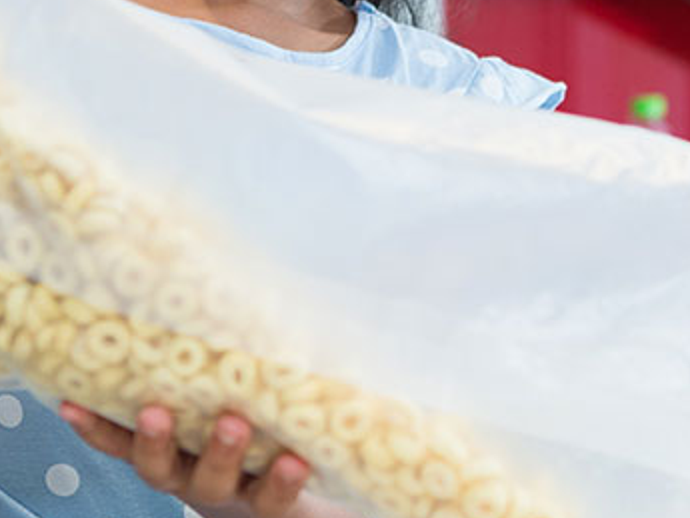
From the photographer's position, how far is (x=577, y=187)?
25.4 inches

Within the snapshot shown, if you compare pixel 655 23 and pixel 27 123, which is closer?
pixel 27 123

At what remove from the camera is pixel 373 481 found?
0.65 metres

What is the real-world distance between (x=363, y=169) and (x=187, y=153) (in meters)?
0.06

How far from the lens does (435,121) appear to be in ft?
2.12

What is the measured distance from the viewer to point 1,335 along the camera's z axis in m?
0.67

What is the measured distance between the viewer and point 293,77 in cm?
65

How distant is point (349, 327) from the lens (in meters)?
0.64

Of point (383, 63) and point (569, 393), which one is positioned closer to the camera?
point (569, 393)

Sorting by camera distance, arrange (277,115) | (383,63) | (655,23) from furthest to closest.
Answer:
(655,23) > (383,63) > (277,115)

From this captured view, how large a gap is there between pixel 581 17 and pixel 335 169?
2021mm

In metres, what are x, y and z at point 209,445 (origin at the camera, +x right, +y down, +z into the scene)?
(-0.05, 0.06, 0.68)

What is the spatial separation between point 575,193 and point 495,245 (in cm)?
3

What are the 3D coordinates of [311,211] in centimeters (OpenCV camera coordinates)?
(-1, -2, 64)

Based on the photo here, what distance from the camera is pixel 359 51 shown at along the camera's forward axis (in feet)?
3.80

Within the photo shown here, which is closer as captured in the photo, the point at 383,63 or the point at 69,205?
the point at 69,205

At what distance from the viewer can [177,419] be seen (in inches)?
26.5

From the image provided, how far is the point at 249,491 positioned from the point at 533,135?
162mm

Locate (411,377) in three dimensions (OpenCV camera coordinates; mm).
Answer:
(21, 37, 639)

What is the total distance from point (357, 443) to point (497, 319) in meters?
0.06

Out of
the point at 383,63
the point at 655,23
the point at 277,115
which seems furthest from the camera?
the point at 655,23

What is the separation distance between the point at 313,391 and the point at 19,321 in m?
0.10

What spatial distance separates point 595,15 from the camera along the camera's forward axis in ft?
8.60
